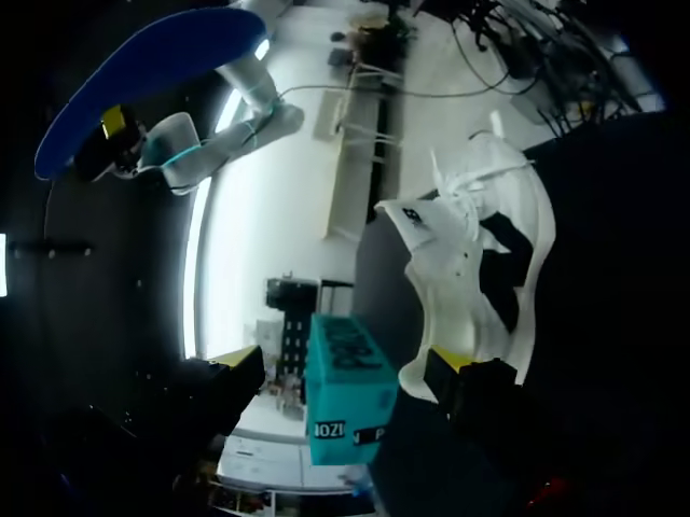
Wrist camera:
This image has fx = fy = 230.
The estimated depth of the point at (162,287) from the camera is 8.0 feet.
The scene depth at the point at (244,187) is 9.5 feet.
Comparing the point at (329,84) with the point at (471,235), the nearer to the camera is the point at (471,235).
The camera sees the point at (389,155) at a depth of 9.7 feet.
